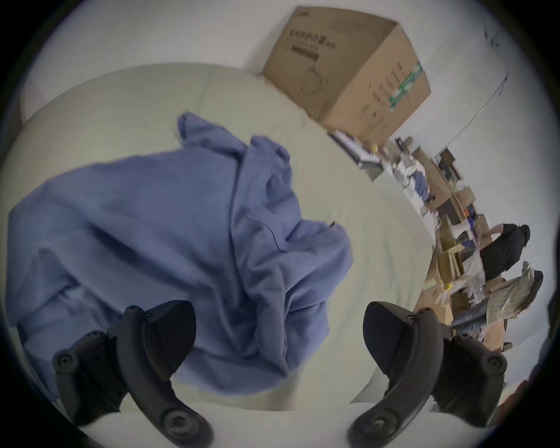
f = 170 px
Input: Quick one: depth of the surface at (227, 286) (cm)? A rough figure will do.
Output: Roughly 14 centimetres.
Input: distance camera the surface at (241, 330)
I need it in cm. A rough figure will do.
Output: Roughly 13 centimetres from the viewpoint.
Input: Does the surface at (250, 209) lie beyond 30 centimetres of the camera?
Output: No
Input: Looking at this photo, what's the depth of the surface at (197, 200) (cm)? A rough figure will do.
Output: I'd estimate 17 centimetres.
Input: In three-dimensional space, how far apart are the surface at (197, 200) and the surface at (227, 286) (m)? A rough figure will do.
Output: 0.10 metres or so.
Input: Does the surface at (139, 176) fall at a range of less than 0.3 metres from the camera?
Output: Yes
